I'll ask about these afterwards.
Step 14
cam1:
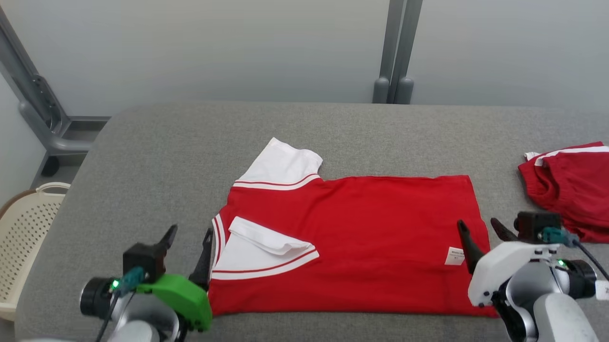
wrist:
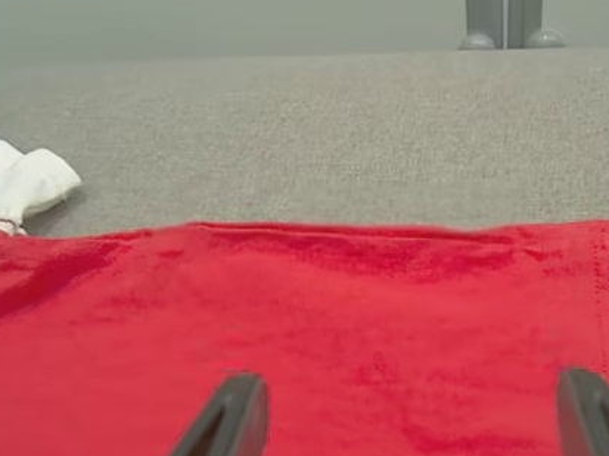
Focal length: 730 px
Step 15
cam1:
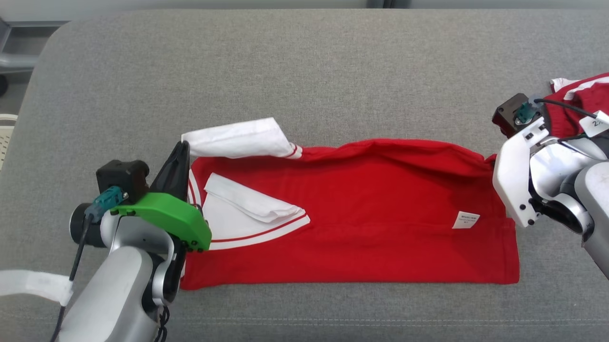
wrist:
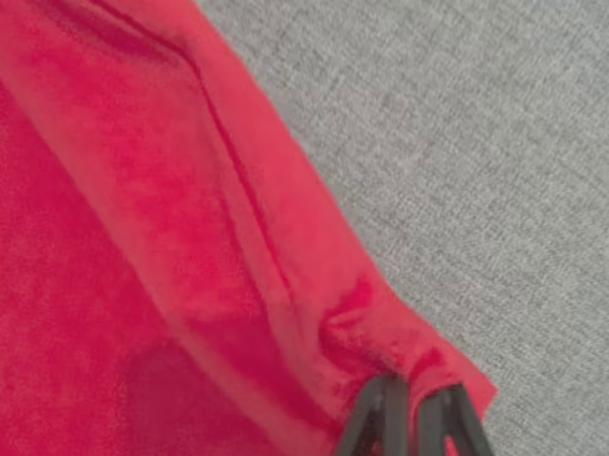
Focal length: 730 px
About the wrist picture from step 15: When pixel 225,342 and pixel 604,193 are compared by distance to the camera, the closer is pixel 225,342.
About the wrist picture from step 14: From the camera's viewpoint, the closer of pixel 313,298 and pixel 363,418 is pixel 363,418.
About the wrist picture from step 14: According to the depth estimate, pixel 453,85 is 41.2 cm from the camera.
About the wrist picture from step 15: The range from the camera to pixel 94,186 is 15.1 cm.
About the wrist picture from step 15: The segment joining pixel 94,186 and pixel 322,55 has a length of 5.9 cm.
